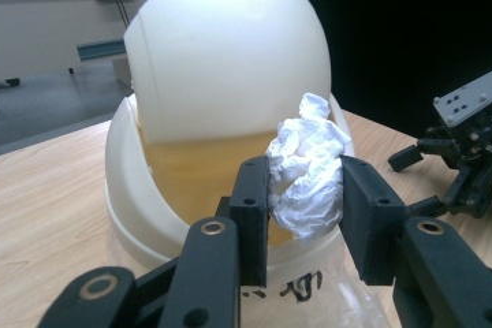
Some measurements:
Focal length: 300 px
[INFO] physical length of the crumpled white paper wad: 5.0 cm
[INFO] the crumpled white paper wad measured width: 2.4 cm
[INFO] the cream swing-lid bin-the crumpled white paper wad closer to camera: The crumpled white paper wad
